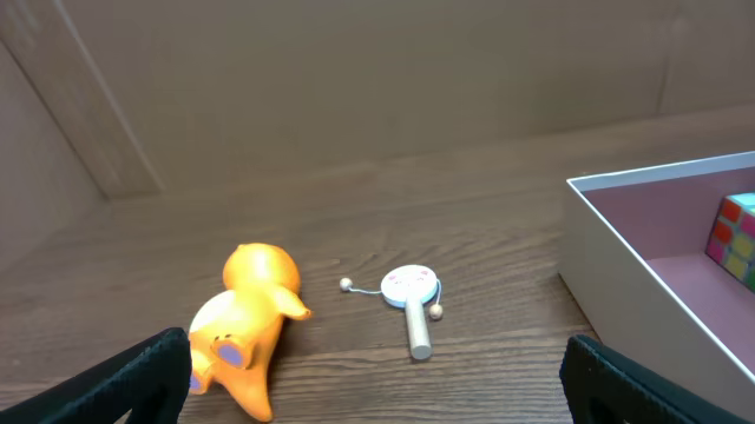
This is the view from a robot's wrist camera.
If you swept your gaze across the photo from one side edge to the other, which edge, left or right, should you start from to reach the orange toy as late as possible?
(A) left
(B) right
B
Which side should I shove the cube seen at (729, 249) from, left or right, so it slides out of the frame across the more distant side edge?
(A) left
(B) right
B
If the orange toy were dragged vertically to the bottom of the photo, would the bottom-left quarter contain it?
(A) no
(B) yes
B
